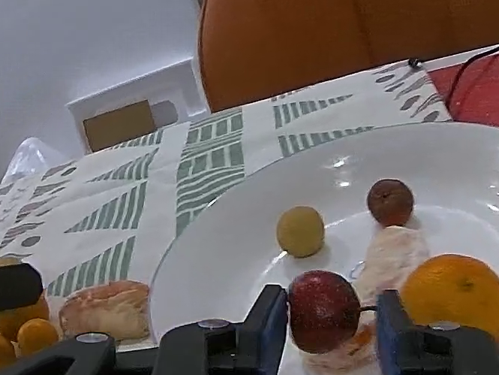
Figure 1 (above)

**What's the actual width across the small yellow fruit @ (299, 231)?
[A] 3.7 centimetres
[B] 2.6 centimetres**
[B]

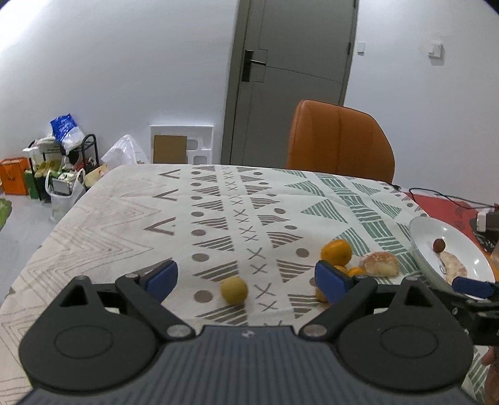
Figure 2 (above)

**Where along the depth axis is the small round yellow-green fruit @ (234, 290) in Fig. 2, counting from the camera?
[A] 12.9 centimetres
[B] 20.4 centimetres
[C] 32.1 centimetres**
[B]

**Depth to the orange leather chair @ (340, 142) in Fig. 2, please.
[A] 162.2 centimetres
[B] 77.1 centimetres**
[B]

